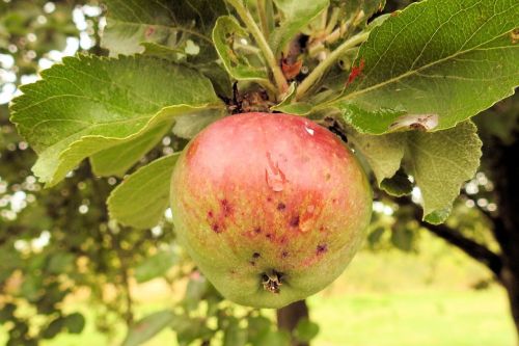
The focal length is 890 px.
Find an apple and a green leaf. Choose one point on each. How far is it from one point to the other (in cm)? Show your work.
Apple: pixel (269, 207), depth ≈ 30.2 cm
Green leaf: pixel (103, 106), depth ≈ 32.4 cm
Gap in the image plane ≈ 7.0 cm
Depth gap = 32.4 − 30.2 = 2.2 cm
Total distance = √(gap in the image plane² + depth gap²) = √(7.0² + 2.2²) = 7.3 cm
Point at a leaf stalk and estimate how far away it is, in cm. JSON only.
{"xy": [328, 63], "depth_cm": 33.7}
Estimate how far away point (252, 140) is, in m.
0.310
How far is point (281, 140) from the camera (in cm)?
30.9
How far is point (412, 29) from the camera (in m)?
0.304
